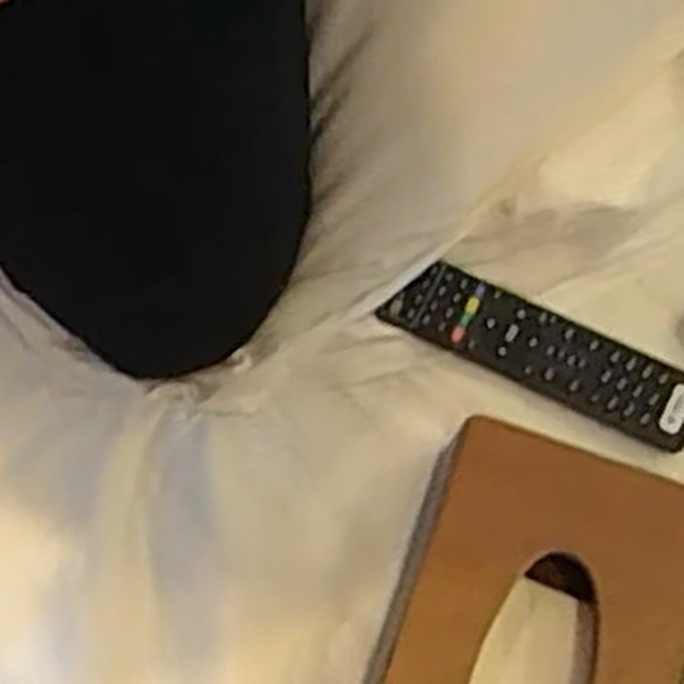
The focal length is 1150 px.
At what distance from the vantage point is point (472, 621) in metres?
0.535

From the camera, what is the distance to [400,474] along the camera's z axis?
620 mm

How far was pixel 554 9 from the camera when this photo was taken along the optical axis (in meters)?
0.586

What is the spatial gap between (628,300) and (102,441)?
0.989 ft

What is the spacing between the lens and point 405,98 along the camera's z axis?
597mm

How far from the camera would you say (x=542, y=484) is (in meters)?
0.551

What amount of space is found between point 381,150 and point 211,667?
279 millimetres

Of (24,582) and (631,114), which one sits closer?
(24,582)

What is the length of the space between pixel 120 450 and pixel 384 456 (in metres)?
0.143

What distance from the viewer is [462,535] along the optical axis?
0.542 metres

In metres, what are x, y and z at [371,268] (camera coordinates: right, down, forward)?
(0.015, -0.039, 0.625)

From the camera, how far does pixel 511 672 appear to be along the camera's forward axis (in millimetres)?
565

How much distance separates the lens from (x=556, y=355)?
0.641 metres

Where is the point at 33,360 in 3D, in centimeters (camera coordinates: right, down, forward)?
(-16.8, 1.0, 61.7)

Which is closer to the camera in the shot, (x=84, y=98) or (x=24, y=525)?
(x=24, y=525)

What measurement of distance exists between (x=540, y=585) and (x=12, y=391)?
0.296 m

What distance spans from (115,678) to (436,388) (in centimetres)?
23.2

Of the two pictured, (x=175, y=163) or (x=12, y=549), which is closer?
(x=12, y=549)

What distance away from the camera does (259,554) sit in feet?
1.951

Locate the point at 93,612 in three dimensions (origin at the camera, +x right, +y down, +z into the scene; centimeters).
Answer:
(-12.7, 13.8, 56.9)

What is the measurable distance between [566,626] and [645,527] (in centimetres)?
6.3
